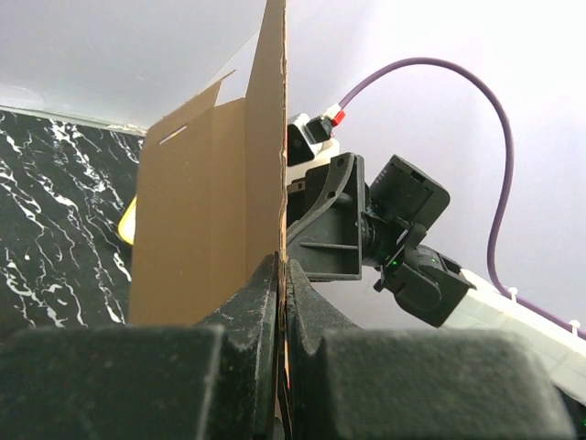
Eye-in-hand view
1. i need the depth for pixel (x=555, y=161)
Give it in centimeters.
about 59.2 cm
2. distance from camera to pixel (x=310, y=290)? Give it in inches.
about 4.2 in
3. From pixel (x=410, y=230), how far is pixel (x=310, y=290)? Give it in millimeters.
about 263 mm
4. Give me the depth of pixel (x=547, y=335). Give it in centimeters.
about 35.0 cm
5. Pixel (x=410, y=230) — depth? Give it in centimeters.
about 34.4 cm
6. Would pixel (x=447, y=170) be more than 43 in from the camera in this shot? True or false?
false
